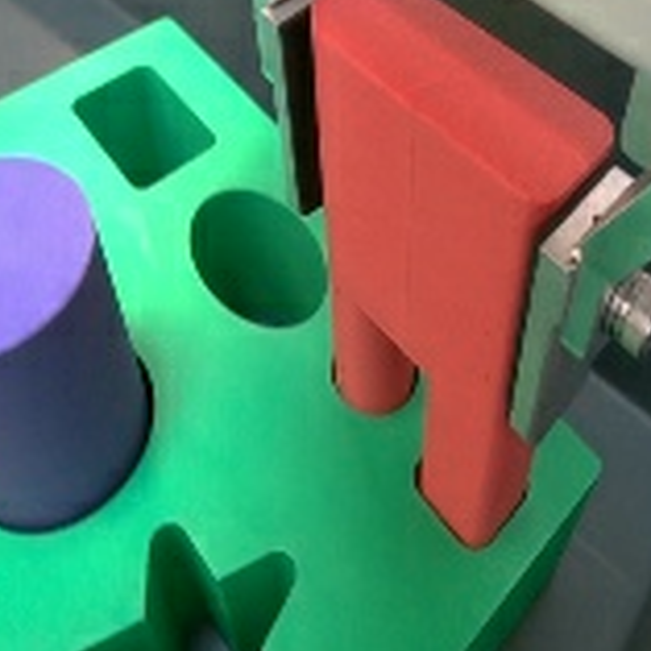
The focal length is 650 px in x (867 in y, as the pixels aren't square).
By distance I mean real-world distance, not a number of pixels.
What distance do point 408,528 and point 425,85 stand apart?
0.095 m

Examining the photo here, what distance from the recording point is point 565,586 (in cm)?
21.2

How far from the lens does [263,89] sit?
0.339 metres

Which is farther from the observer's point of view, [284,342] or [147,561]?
[284,342]

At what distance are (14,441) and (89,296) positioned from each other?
1.22 inches

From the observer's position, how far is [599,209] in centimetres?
10.6

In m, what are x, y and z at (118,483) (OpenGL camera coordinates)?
(-0.058, -0.033, -0.186)

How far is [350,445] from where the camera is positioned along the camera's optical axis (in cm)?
19.3

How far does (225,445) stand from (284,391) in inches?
0.86

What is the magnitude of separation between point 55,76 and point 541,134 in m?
0.223

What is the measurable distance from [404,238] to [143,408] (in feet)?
0.313

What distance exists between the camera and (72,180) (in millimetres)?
165

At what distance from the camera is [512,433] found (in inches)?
5.70

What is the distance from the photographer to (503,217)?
0.111 m

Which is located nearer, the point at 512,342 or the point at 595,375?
the point at 512,342

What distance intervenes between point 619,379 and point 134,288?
0.184 m

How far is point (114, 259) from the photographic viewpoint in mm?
224

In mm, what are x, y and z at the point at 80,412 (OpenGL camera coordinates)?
(-59, -16, -163)

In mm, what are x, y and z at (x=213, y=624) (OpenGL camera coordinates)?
(-35, -71, -203)

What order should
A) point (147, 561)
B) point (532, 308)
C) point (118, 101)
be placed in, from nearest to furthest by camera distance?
point (532, 308) → point (147, 561) → point (118, 101)

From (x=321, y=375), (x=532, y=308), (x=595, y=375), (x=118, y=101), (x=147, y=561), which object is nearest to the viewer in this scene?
(x=532, y=308)

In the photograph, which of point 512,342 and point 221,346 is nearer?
point 512,342

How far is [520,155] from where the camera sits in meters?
0.111
